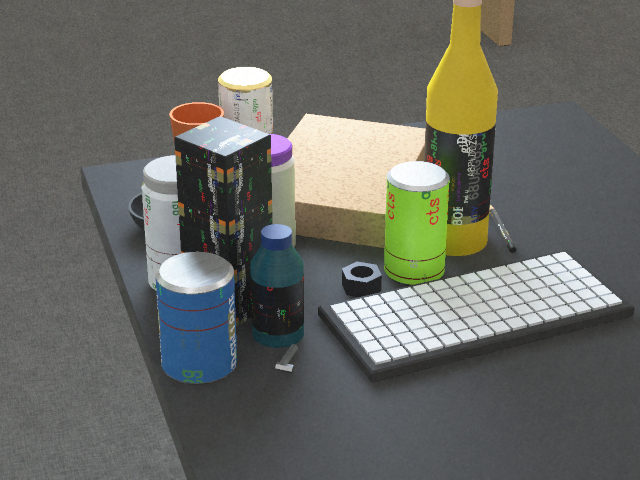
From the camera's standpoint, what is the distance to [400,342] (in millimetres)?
1338

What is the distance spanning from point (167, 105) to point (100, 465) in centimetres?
158.4

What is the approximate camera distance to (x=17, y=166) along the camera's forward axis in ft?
11.37

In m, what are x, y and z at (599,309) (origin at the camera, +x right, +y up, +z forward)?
(0.288, -0.072, 1.393)

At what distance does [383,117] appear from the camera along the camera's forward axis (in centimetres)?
373.0

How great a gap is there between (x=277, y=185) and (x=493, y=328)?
28.4 centimetres

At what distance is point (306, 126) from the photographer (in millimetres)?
1711

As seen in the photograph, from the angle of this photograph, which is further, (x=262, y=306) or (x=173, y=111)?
(x=173, y=111)

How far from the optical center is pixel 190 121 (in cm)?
165.2

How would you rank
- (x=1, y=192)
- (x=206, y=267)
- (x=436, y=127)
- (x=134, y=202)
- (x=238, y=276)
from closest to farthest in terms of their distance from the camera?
(x=206, y=267), (x=238, y=276), (x=436, y=127), (x=134, y=202), (x=1, y=192)

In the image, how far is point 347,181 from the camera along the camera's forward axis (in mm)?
1578

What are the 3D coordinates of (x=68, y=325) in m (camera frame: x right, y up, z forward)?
(-0.525, -0.178, 2.820)

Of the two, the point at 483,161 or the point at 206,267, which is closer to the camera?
the point at 206,267

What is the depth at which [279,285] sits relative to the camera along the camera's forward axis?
4.332 feet

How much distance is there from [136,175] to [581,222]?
21.63 inches

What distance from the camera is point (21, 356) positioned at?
8.929 ft

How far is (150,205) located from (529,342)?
411 millimetres
